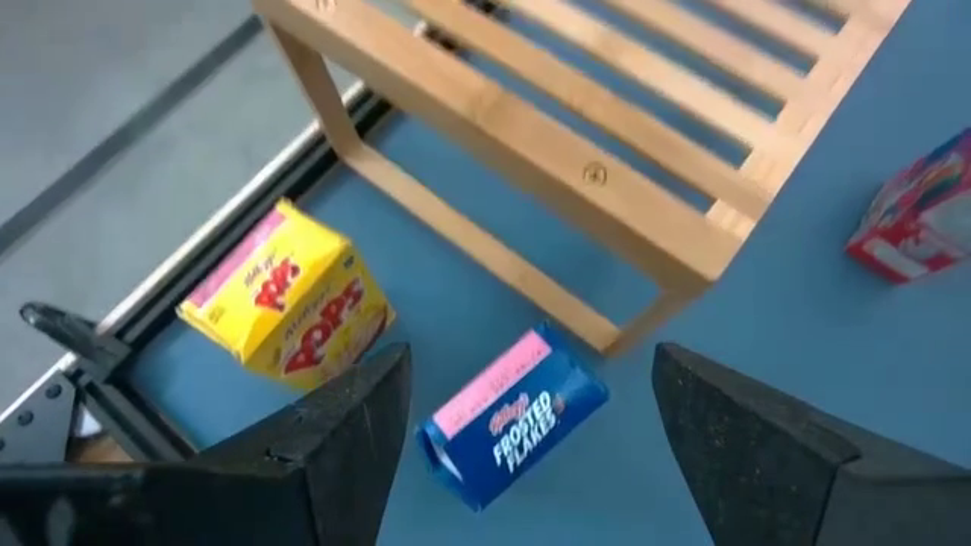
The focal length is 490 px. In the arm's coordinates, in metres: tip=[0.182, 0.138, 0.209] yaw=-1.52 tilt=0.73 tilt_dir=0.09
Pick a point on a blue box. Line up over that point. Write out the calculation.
Blue box: pixel (509, 417)
Spot straight below the gripper: (525, 412)
Offset right in the image ≈ -0.007 m
Offset up in the image ≈ -0.002 m
Image right, in the arm's axes = (cos(yaw), sin(yaw)) = (cos(-1.52), sin(-1.52)) = (0.051, -0.999)
Image up, in the arm's axes = (-sin(yaw), cos(yaw)) = (0.999, 0.051)
Move = offset right · image right + offset up · image up = -0.007 · (0.051, -0.999) + (-0.002) · (0.999, 0.051) = (-0.002, 0.007) m
Goal = tip + move = (0.182, 0.138) + (-0.002, 0.007) = (0.180, 0.145) m
Length of the move = √((-0.002)² + 0.007²) = 0.007 m
Lined up to begin with (within 0.02 m)? 0.007 < 0.02, so yes
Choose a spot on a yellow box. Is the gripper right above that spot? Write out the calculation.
Yellow box: pixel (289, 304)
Spot straight below the gripper: (525, 412)
Offset right in the image ≈ -0.101 m
Offset up in the image ≈ 0.046 m
Image right, in the arm's axes = (cos(yaw), sin(yaw)) = (cos(-1.52), sin(-1.52)) = (0.051, -0.999)
Image up, in the arm's axes = (-sin(yaw), cos(yaw)) = (0.999, 0.051)
Move = offset right · image right + offset up · image up = -0.101 · (0.051, -0.999) + 0.046 · (0.999, 0.051) = (0.041, 0.103) m
Goal = tip + move = (0.182, 0.138) + (0.041, 0.103) = (0.223, 0.241) m
Length of the move = √(0.041² + 0.103²) = 0.111 m
Lined up (within 0.02 m)? 0.111 ≥ 0.02, so no
